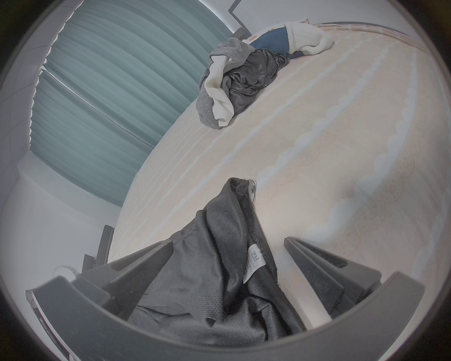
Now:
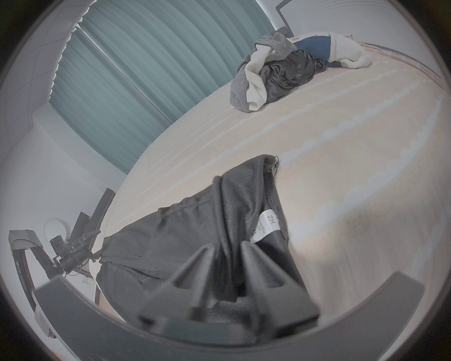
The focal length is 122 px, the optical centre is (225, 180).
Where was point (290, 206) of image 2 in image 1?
[273, 235]
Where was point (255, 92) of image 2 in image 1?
[220, 108]
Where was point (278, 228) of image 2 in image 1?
[263, 263]
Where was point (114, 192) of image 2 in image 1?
[113, 228]
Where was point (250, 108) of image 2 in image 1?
[220, 124]
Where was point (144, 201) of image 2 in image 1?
[140, 239]
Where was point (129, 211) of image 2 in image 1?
[129, 249]
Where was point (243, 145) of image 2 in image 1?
[219, 169]
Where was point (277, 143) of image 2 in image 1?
[250, 162]
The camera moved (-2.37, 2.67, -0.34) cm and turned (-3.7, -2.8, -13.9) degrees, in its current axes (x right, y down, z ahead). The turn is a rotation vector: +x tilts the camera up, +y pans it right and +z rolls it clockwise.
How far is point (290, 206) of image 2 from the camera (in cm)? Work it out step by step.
In image 1: (273, 235)
Lens distortion: too large to triangulate
Estimated depth ~ 10.0 cm
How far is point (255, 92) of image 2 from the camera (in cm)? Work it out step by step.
In image 1: (220, 108)
Lens distortion: too large to triangulate
Estimated depth ~ 22.1 cm
